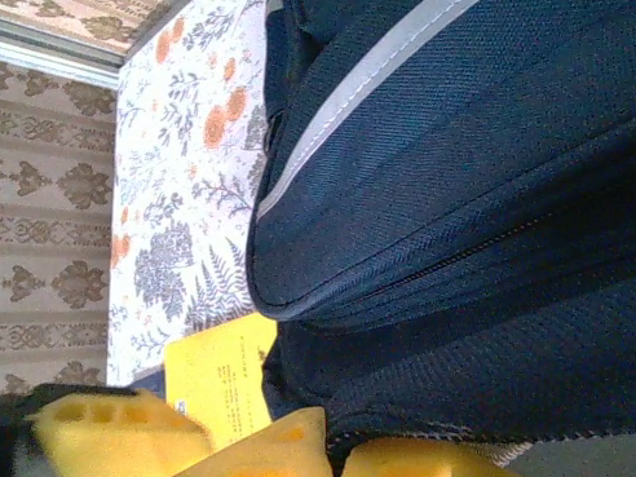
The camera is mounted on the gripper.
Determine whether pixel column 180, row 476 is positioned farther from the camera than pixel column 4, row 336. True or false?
false
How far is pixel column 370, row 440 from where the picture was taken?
around 3.1 in
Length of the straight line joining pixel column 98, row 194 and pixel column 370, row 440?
around 29.6 in
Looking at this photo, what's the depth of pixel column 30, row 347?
around 26.5 in
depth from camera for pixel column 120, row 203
around 26.2 in
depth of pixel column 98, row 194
around 29.5 in
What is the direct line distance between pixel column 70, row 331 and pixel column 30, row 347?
around 2.1 in
